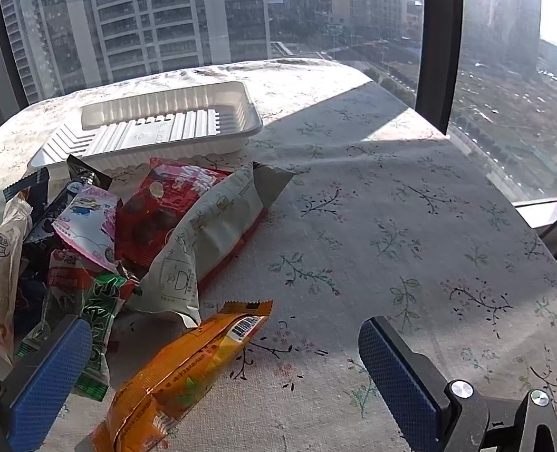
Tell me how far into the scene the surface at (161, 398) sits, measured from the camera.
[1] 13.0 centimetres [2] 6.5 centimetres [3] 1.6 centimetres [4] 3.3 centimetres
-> [1]
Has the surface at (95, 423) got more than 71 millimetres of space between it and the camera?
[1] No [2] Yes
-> [2]
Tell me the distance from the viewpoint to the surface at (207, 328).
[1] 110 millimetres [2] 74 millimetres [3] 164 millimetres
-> [3]
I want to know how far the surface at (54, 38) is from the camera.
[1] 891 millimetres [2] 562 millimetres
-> [2]
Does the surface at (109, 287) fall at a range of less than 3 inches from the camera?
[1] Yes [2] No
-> [2]
